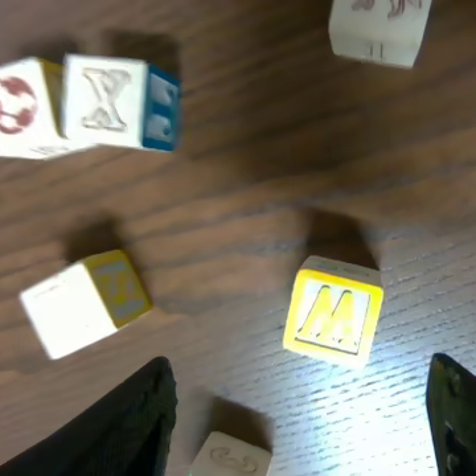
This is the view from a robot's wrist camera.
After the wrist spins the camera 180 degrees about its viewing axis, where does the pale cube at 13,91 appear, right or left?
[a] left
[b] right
[b]
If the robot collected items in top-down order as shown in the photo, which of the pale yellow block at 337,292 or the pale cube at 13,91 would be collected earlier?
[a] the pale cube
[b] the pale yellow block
[a]
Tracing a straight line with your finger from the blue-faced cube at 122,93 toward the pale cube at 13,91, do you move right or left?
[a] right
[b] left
[b]
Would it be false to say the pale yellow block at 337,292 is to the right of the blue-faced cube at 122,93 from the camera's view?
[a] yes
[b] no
[b]
